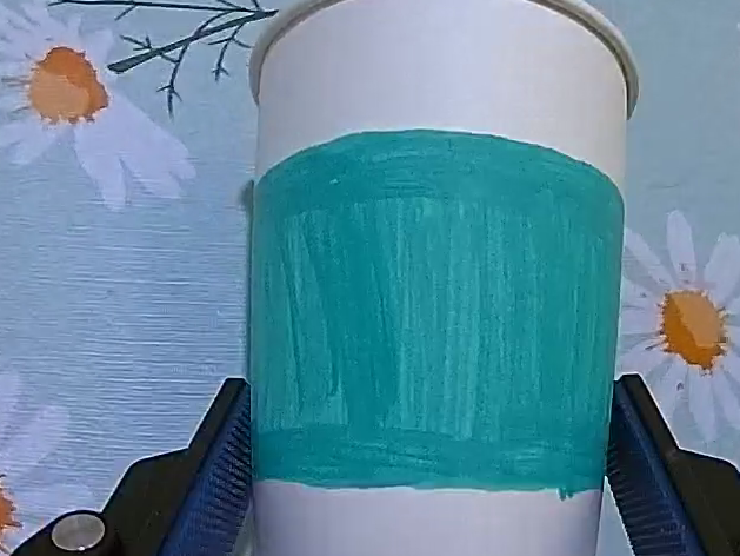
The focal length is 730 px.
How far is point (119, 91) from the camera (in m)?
0.16
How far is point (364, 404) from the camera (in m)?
0.09
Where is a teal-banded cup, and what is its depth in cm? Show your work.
Location: (444, 117)
Edge pixels: (251, 285), (618, 287)
Apparent size = √((618 - 251)² + (287 - 285)²) = 367 px
Actual size ≈ 5.6 cm
Depth = focal length · actual size / apparent size = 730 · 5.6 / 367 = 11.1 cm
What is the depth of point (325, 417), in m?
0.09
